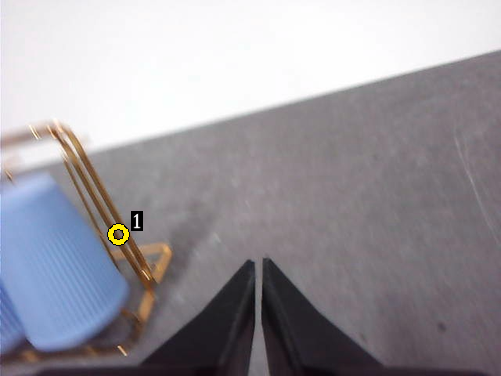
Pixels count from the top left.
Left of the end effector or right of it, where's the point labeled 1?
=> left
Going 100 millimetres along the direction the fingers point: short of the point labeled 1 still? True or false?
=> True.
